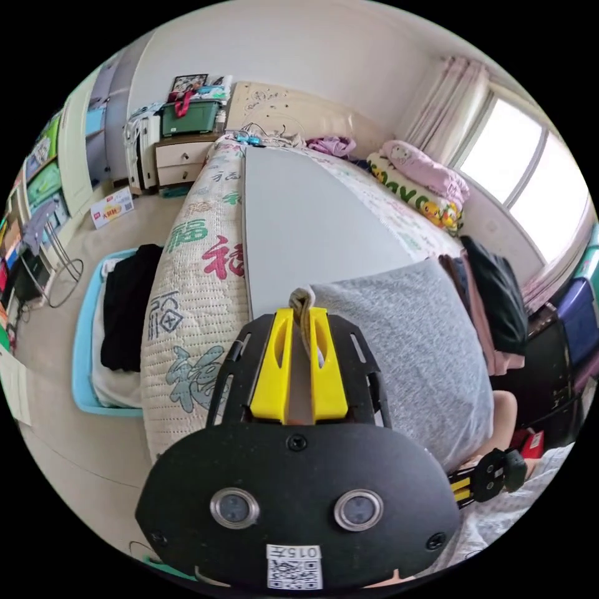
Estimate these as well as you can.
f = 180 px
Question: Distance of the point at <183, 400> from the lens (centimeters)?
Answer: 16.1 cm

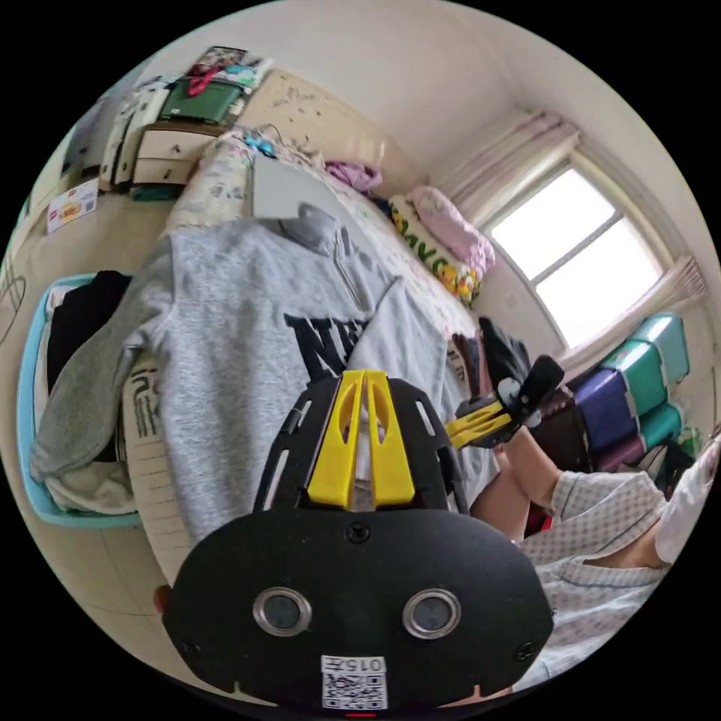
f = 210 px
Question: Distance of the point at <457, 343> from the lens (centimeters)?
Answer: 72.1 cm

